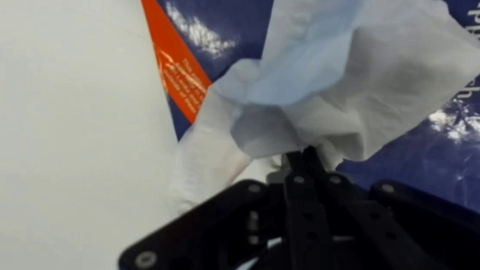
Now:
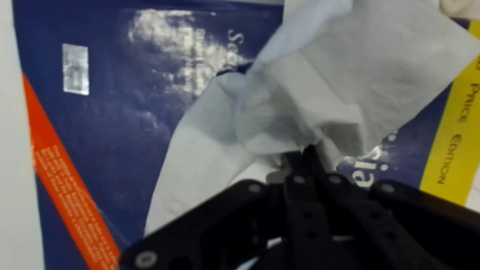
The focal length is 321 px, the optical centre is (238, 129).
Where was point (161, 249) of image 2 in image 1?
on the gripper
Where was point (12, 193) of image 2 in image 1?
[130, 131]
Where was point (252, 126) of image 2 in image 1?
moved
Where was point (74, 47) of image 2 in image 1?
out of view
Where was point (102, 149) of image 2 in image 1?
[242, 52]
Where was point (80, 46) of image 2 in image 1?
out of view
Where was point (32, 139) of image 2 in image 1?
[159, 55]
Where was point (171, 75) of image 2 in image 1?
out of view
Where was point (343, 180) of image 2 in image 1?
on the gripper
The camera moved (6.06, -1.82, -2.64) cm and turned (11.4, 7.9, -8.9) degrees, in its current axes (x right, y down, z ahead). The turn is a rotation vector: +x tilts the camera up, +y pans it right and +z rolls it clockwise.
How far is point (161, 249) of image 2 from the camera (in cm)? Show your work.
Match in image 1: it moves with the camera, so can't triangulate
Depth by eye: about 8.9 cm
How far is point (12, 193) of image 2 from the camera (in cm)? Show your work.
Match in image 1: (130, 131)
Lens distortion: small
With the camera's turn undone = (130, 131) rotated by (-11.4, -7.9, 8.9) degrees = (72, 176)
Shift in x = 72 - 12 = 60 px
Pixels from centre = 72 - 238 = -166 px
Depth = (focal length * move right - pixels from centre * move ahead) / shift = (321 * 6.06 - (-166) * (-2.64)) / 60 = (1945.26 - 438.24) / 60 = 1507.02 / 60 = 25.1 cm
